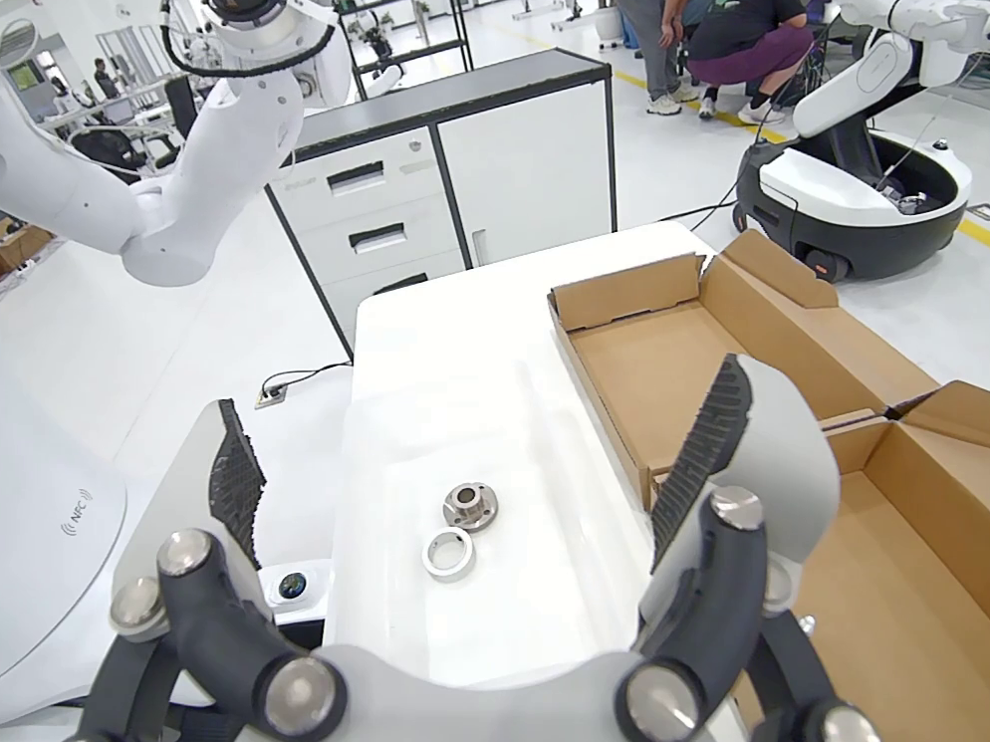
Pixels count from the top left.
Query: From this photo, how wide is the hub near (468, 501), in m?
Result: Looks like 0.051 meters.
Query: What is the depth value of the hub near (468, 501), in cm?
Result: Depth: 48.4 centimeters.
